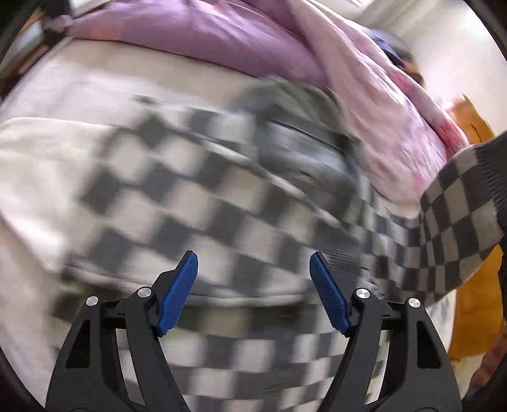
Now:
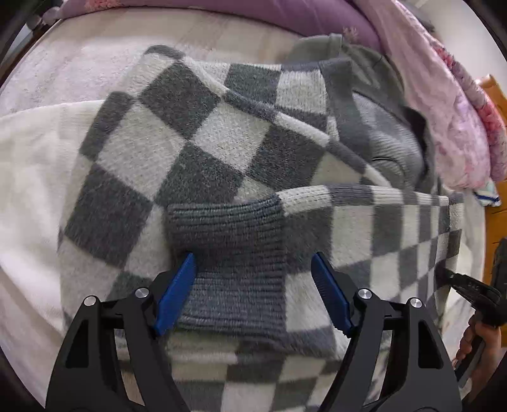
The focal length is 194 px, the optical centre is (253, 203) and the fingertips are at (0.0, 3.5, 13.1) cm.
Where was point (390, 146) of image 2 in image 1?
[306, 164]
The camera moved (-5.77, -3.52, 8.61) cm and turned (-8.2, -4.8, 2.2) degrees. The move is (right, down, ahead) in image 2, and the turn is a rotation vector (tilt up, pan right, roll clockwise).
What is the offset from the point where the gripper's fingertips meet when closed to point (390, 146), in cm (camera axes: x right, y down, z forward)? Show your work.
Match in image 1: (306, 164)
Lens distortion: too large to triangulate
Depth ≈ 17.4 cm
Right of the camera ≈ 15.7 cm
Down from the camera ≈ -6.5 cm
Offset = (right, down, depth) - fingertips = (15.7, -6.5, 17.4) - (0.0, 3.5, 13.1) = (15.7, -10.0, 4.3) cm
Between the fingers? no
